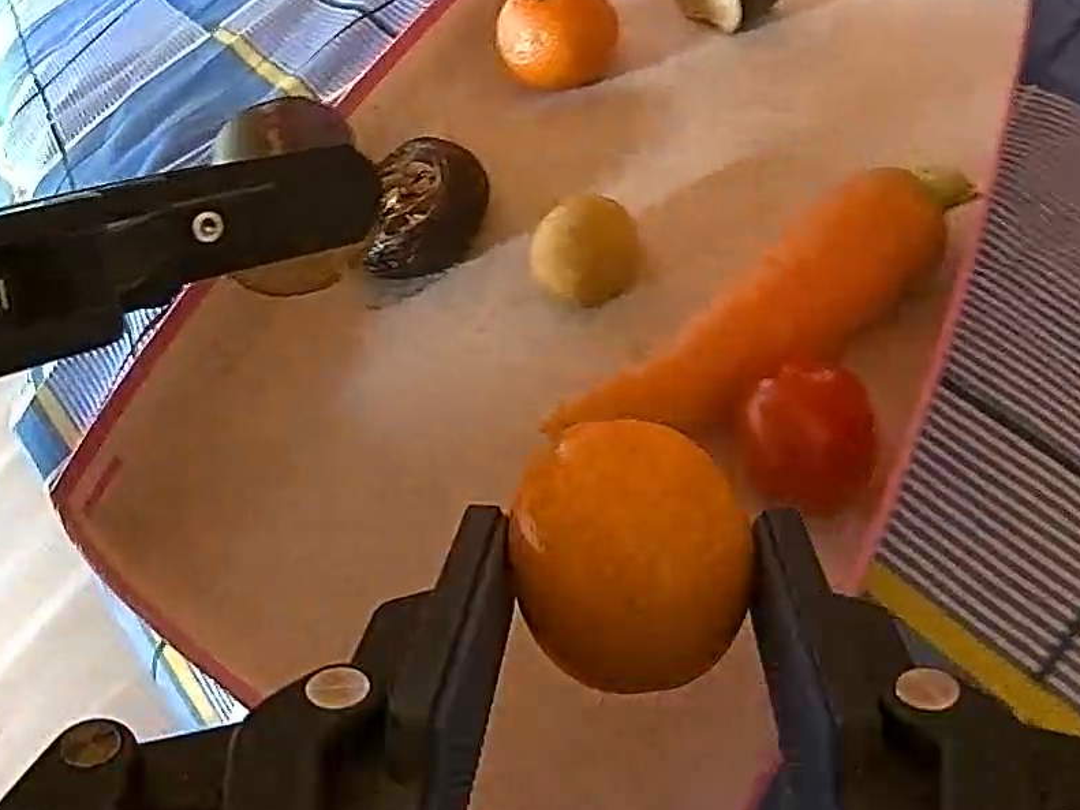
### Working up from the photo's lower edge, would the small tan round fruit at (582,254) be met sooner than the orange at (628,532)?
No

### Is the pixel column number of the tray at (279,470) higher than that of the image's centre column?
No

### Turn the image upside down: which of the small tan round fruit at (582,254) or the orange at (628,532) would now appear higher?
The orange

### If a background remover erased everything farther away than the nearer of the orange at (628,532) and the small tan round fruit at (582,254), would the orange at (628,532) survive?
Yes

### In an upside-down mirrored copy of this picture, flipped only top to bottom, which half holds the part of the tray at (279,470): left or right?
Left

